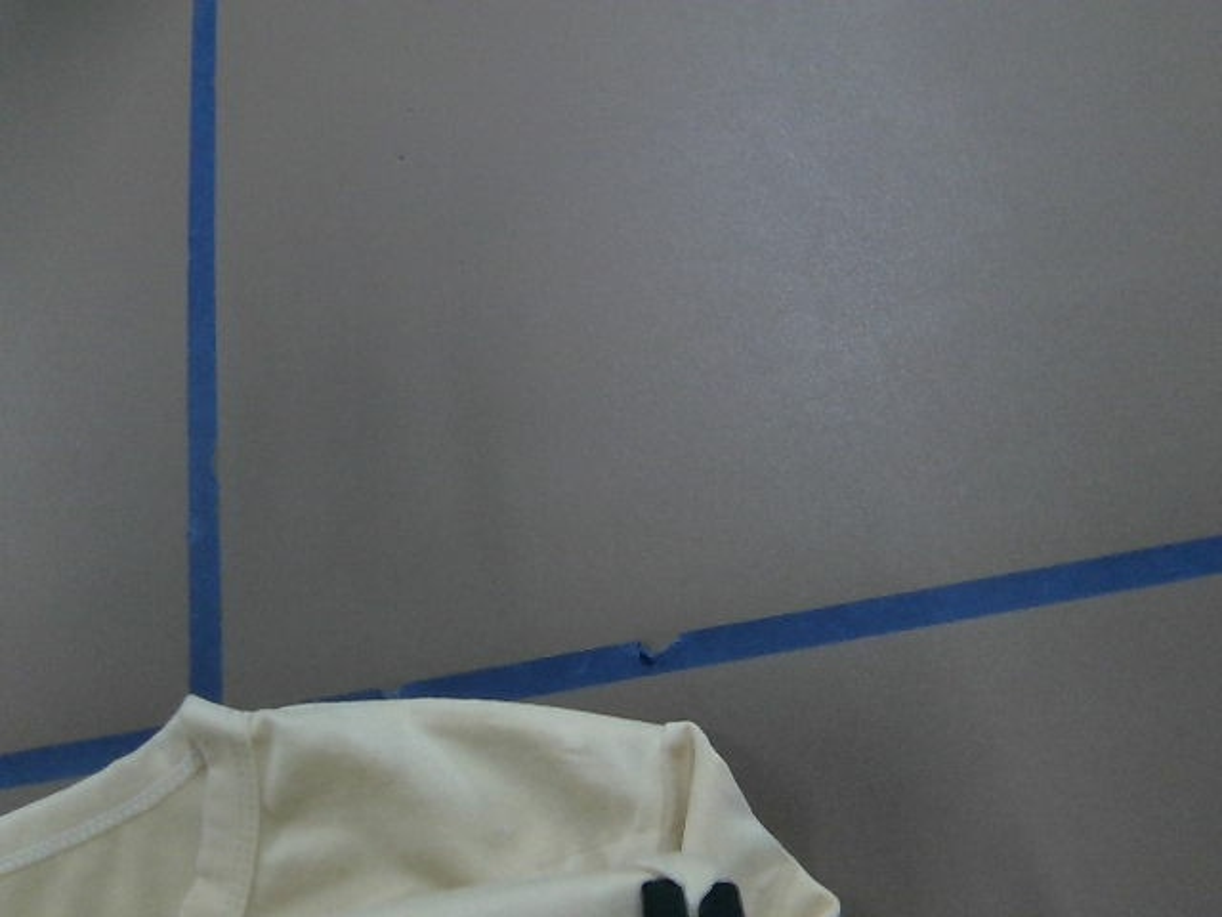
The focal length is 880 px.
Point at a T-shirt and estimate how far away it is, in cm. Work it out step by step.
Pixel: (430, 807)
Edge pixels: (25, 806), (747, 806)
Apparent span = 747 - 25 = 722 px
Physical span: about 20.3 cm
Distance = focal length * physical span / apparent span = 880 * 20.3 / 722 = 24.7 cm
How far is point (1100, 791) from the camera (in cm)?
22.2
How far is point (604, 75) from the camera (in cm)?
31.7
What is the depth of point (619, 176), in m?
0.301
